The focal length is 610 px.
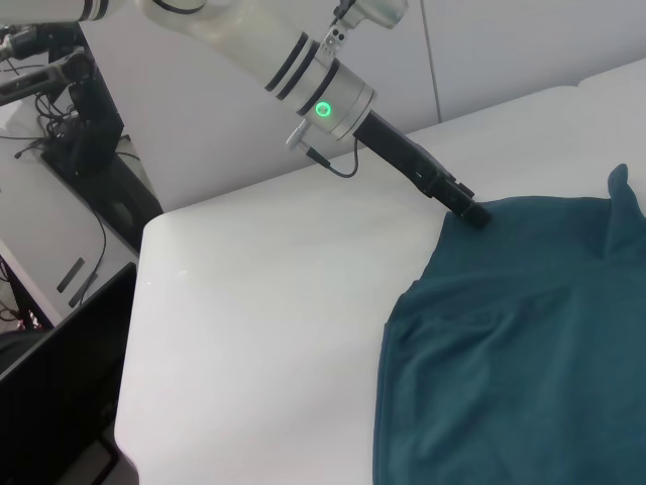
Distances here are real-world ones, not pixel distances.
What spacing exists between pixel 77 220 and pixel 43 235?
96 millimetres

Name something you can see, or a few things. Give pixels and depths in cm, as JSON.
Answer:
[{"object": "shirt", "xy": [525, 334], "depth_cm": 44.4}]

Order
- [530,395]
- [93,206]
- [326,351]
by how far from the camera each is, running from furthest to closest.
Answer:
[93,206]
[326,351]
[530,395]

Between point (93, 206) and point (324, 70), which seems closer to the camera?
point (324, 70)

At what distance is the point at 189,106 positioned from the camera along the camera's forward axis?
0.77m

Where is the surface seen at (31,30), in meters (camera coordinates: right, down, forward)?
(-0.677, -0.485, 1.403)

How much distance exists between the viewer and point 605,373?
398 mm

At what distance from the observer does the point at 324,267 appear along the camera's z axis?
1.977ft

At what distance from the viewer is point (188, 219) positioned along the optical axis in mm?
785

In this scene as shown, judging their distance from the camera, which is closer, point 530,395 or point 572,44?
point 530,395

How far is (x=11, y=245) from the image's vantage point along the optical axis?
5.501 ft

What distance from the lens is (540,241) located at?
533mm

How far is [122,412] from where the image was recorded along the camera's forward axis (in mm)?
498

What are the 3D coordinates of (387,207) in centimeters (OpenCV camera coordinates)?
(6.3, -4.0, 67.2)

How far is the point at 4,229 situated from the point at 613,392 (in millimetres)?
1652

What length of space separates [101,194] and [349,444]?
1536 mm

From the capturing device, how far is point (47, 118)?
1609 millimetres

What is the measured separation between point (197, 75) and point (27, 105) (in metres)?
1.10
